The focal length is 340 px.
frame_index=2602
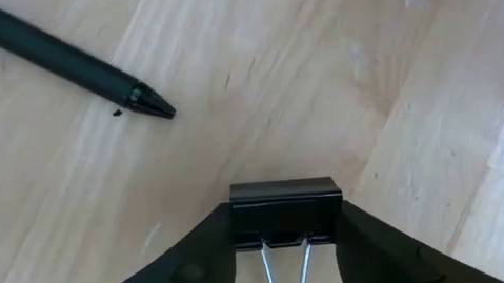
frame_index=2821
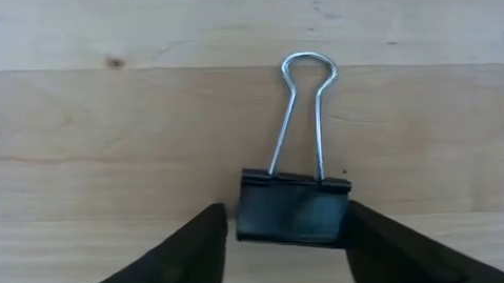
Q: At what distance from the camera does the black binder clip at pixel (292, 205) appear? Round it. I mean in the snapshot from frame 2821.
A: ~10cm
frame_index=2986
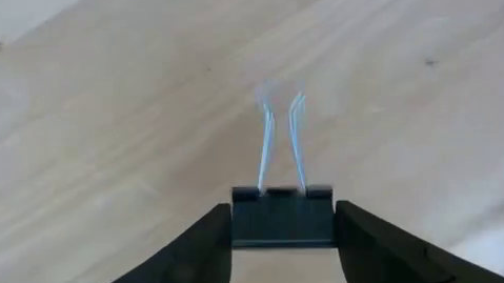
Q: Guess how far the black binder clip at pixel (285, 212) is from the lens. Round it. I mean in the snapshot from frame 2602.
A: ~10cm
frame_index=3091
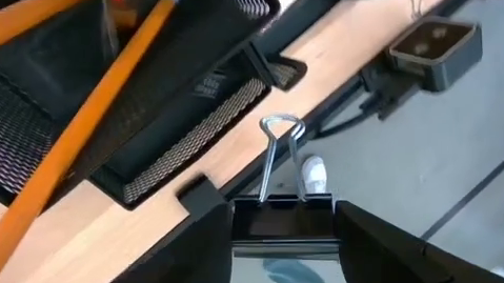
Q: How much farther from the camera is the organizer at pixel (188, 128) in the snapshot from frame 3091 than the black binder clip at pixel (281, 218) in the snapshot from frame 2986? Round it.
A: 11cm
